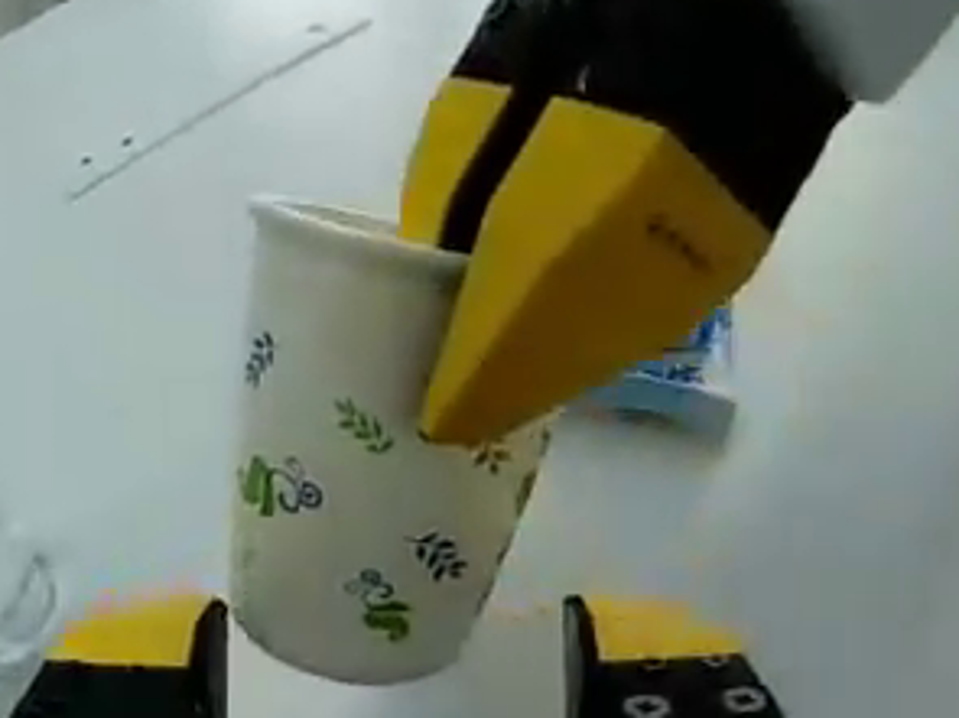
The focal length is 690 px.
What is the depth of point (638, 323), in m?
0.074
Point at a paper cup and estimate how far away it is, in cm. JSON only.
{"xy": [372, 534], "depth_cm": 9.9}
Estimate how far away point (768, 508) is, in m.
0.199
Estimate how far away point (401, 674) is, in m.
0.110
